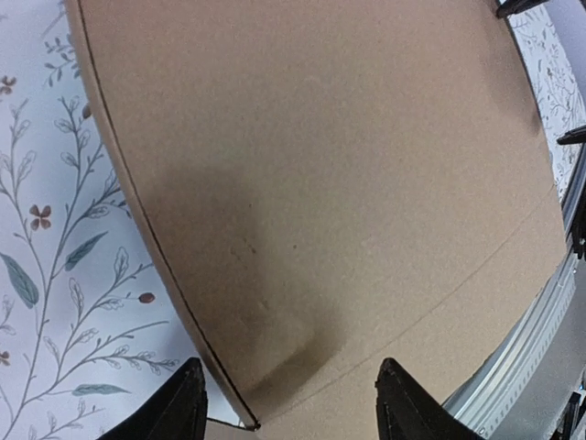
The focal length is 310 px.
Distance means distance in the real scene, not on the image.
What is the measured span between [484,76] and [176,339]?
22.2 centimetres

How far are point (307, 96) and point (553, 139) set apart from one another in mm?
394

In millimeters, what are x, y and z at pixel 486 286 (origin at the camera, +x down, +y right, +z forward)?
(38, 104, 140)

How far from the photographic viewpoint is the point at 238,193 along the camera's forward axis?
0.306ft

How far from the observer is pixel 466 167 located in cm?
13.2

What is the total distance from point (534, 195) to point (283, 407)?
192 millimetres

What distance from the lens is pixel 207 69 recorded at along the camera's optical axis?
0.09m

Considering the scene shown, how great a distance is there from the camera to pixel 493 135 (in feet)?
0.46

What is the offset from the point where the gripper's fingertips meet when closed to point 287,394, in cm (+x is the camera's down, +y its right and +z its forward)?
(1.2, -0.1, 0.8)

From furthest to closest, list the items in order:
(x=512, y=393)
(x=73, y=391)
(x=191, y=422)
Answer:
(x=512, y=393) → (x=73, y=391) → (x=191, y=422)

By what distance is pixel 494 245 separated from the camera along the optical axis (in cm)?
14.2

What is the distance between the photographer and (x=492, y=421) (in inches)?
10.70

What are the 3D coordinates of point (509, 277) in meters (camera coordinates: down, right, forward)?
(0.036, 0.128, 0.149)

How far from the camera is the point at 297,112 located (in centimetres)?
10.0

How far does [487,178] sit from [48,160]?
0.22 meters

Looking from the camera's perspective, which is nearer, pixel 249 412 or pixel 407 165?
pixel 249 412

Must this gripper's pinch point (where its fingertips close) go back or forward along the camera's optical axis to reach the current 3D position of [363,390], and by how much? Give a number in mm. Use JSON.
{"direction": "forward", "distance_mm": 19}

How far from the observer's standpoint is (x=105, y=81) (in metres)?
0.08

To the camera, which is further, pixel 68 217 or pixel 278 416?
pixel 68 217

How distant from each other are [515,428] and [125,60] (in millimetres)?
591

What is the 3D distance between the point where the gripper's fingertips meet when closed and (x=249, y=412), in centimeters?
2.3

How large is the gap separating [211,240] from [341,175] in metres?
0.05

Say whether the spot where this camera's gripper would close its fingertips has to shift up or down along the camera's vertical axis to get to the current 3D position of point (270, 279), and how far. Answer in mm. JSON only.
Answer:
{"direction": "up", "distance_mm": 32}

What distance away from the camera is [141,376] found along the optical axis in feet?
0.46

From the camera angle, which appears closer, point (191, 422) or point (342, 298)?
point (191, 422)

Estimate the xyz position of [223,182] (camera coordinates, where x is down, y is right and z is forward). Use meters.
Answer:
(-0.010, -0.020, 0.092)

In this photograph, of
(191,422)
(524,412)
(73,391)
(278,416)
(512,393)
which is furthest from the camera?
(524,412)
